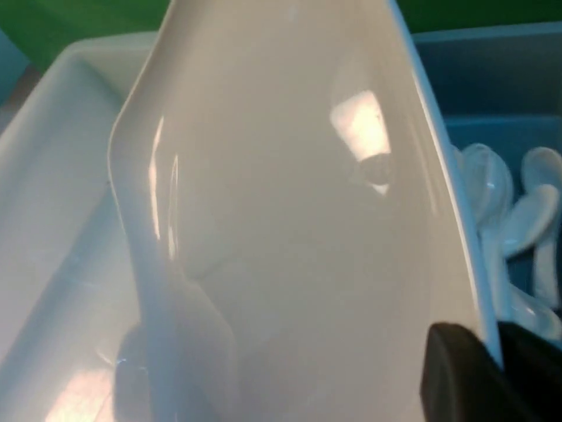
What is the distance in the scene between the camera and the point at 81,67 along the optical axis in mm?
688

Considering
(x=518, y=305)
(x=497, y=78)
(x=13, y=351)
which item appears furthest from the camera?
(x=13, y=351)

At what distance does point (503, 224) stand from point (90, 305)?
1.575 feet

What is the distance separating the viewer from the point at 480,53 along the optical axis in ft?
1.664

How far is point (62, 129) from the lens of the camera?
672 millimetres

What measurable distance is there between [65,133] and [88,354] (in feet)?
0.902

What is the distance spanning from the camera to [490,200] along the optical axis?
456 millimetres

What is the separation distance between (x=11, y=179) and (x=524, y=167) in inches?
21.99

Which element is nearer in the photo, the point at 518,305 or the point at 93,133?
the point at 518,305

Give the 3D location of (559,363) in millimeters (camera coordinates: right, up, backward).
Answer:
(48, -26, -92)

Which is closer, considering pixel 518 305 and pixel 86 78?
pixel 518 305

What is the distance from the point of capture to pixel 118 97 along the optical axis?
72.7 centimetres

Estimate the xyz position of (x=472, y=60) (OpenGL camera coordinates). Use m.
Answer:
(0.184, 0.144, -0.516)

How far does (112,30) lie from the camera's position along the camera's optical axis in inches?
27.35

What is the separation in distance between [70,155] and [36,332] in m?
0.225

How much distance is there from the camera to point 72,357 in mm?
620

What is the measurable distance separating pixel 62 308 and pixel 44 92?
0.270 metres

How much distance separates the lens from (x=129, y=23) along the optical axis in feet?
2.198

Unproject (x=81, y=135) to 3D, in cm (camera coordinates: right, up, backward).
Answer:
(-25.9, 9.8, -69.3)

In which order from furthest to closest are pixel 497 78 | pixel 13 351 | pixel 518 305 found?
1. pixel 13 351
2. pixel 497 78
3. pixel 518 305

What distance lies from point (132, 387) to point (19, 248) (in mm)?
226

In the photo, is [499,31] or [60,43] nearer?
[499,31]

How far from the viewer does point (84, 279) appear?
0.684 m
